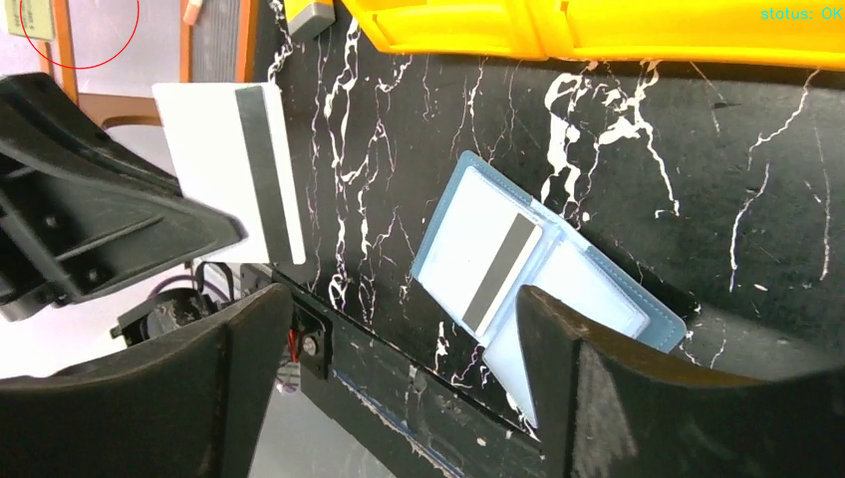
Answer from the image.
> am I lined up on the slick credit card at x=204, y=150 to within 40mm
no
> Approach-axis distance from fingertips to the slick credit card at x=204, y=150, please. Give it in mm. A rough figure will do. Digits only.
71
